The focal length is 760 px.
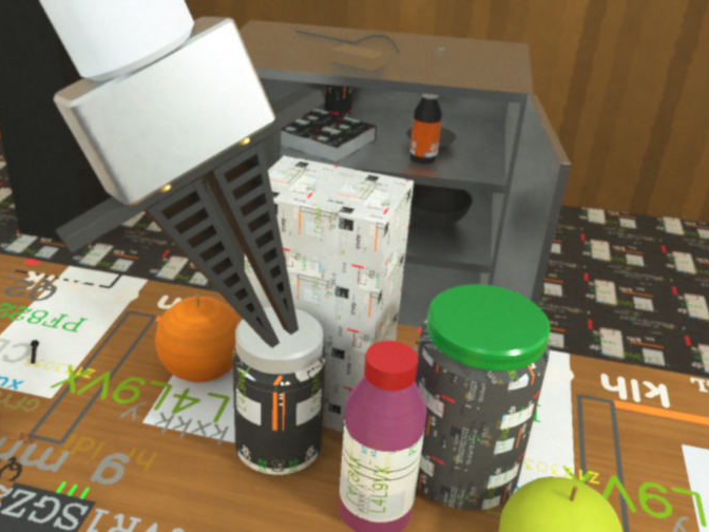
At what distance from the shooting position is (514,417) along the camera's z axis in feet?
1.541

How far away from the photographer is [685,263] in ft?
8.637

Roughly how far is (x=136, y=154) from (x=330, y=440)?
0.352 m

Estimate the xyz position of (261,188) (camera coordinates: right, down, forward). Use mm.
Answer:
(-36, -30, 293)

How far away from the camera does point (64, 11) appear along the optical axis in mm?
234

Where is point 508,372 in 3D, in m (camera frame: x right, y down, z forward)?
(0.089, 0.062, 0.453)

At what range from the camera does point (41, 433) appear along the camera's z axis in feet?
1.788

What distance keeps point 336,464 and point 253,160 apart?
12.12 inches

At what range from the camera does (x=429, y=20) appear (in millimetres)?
2673

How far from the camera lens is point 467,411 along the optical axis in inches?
18.27

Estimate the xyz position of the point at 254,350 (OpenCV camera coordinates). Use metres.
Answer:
(-0.062, 0.053, 0.474)

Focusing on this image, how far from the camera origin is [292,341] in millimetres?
485

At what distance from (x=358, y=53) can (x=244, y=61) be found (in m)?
1.166

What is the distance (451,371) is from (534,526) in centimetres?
9.7

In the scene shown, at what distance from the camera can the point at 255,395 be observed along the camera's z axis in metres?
0.487

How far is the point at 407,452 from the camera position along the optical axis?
45.6 centimetres

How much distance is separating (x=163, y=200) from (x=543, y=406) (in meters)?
0.421

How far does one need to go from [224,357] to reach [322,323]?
3.90 inches
